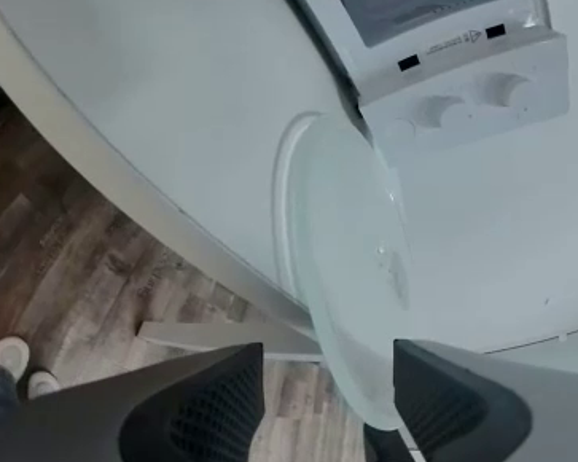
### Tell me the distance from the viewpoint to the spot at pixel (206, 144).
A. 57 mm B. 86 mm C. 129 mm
B

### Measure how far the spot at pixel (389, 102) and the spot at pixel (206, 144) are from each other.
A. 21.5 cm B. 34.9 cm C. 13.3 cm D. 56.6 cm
A

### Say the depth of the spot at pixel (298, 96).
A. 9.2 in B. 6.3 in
B

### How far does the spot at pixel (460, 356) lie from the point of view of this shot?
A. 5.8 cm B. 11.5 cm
A

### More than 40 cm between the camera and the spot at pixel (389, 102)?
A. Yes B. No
B

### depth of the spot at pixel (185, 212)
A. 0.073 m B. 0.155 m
A

